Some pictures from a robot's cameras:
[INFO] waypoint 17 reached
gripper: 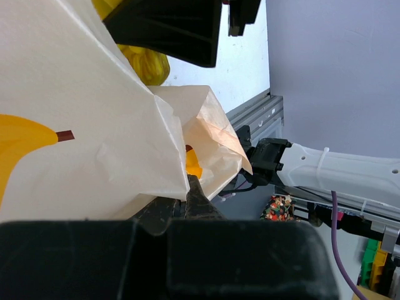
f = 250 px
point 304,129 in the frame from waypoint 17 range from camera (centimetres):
70.6
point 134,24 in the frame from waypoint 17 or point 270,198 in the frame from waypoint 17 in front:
point 134,24 in the frame from waypoint 17
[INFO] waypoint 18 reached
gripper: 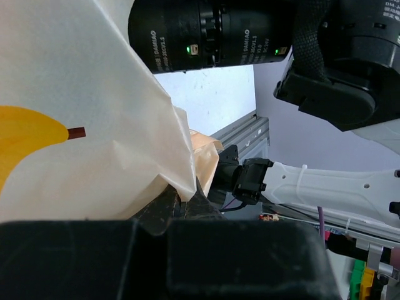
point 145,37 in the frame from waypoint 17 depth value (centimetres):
15.9
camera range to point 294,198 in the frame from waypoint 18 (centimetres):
40.6
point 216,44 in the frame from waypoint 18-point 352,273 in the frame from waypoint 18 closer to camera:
point 216,44 in the frame from waypoint 18
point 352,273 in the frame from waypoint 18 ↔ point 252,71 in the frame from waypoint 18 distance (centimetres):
231.1
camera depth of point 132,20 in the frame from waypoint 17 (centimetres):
14.6
